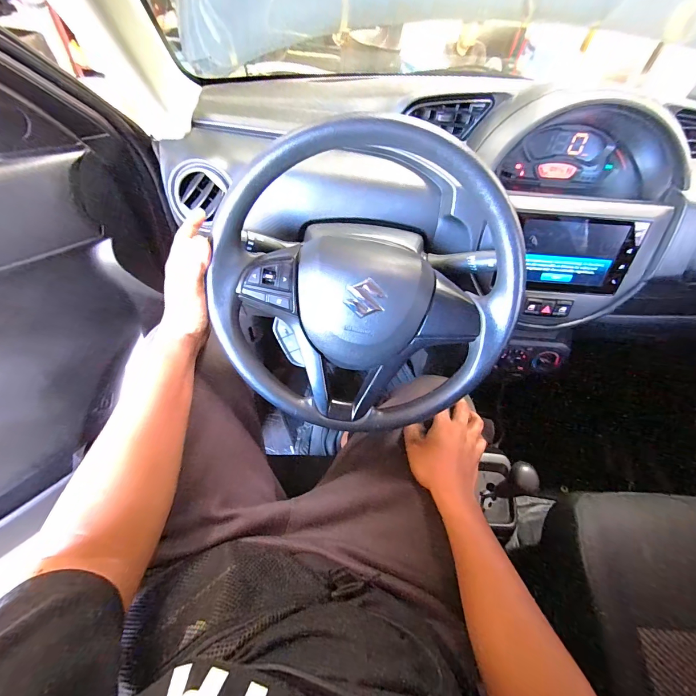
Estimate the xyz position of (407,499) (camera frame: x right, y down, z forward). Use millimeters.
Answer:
(84, 214, 480)

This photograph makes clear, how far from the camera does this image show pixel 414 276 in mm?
396

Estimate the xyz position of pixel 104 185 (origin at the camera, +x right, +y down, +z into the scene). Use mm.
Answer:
(-392, -263, 547)

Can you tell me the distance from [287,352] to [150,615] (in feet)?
0.992

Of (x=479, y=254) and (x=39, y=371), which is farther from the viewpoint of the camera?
(x=39, y=371)

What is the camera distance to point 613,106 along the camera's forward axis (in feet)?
1.441

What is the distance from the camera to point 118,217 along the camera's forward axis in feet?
1.909

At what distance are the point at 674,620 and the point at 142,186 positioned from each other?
113.5 cm

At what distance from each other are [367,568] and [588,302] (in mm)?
509

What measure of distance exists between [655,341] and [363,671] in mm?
750

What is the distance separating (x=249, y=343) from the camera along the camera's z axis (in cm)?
42.1

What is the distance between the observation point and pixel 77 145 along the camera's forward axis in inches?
19.53

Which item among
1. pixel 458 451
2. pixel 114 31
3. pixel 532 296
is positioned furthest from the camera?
pixel 532 296

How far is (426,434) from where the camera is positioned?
512mm

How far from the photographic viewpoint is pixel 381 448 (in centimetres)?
53.4

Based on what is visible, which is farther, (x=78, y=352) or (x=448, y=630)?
(x=78, y=352)

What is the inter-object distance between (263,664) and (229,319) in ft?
1.042

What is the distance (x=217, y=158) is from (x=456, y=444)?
0.557 m

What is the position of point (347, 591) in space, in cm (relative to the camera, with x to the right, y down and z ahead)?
(-0.1, 26.5, 36.9)

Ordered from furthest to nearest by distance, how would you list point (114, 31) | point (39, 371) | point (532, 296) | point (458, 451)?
point (39, 371)
point (532, 296)
point (458, 451)
point (114, 31)

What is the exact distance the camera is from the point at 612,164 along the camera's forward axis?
0.528 meters

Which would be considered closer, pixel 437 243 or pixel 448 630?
pixel 448 630

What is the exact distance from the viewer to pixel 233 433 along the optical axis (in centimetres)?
46.1
